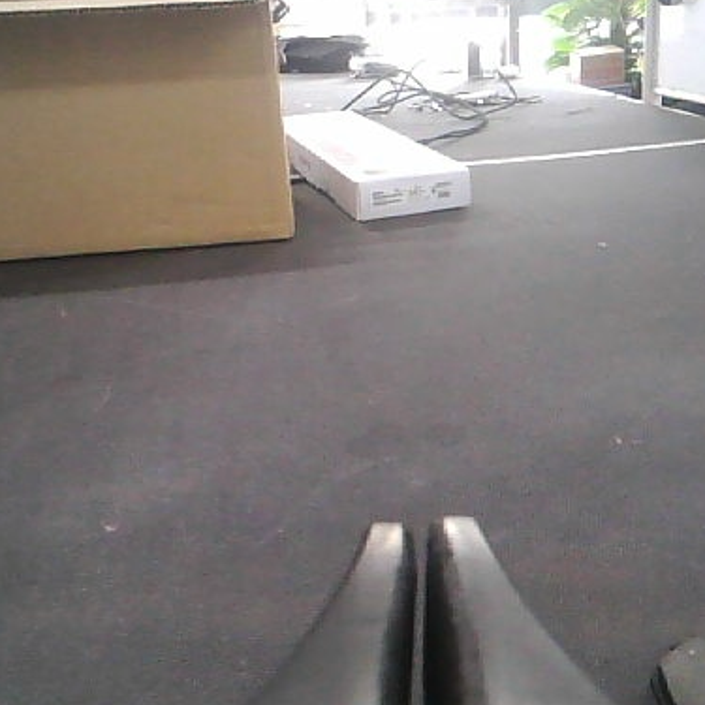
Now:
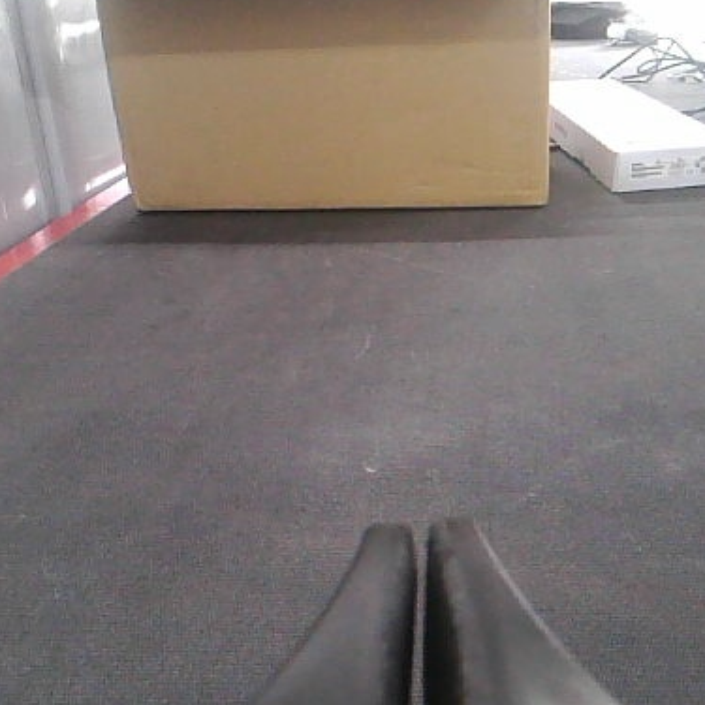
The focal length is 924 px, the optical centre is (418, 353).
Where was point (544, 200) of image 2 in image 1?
[290, 233]
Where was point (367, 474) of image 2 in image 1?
[107, 533]
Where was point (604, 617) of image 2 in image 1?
hidden
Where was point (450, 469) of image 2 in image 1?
[196, 515]
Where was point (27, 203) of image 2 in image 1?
out of view
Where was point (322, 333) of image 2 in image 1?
[57, 389]
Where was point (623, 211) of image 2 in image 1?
[367, 239]
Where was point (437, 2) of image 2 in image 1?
[157, 41]
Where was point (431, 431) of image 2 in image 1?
[176, 478]
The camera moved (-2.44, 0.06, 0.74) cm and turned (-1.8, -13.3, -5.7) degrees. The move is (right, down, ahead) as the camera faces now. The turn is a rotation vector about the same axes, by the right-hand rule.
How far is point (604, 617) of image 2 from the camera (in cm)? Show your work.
In image 1: hidden, so can't triangulate
Depth by eye ≈ 37.3 cm
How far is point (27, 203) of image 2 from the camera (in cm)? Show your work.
In image 1: out of view, so can't triangulate
Depth by eye ≈ 102.6 cm
